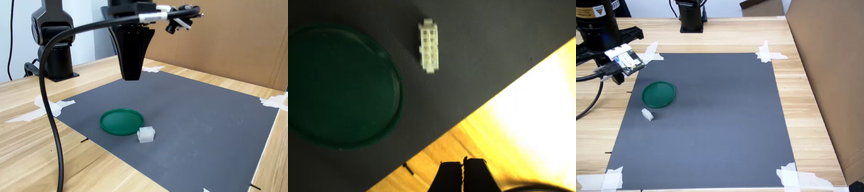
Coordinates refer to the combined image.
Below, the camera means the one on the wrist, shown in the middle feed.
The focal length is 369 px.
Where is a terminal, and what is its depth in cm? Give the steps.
Location: (427, 44)
Opposite edges: (427, 18), (429, 73)
Apparent size = sqrt((429 - 427)^2 + (73 - 18)^2) = 55 px
Real size ≈ 3.1 cm
Distance from the camera = focal length * real size / apparent size = 369 * 3.1 / 55 = 20.8 cm
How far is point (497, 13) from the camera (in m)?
0.21
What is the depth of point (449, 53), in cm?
22.1
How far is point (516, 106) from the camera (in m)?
0.24
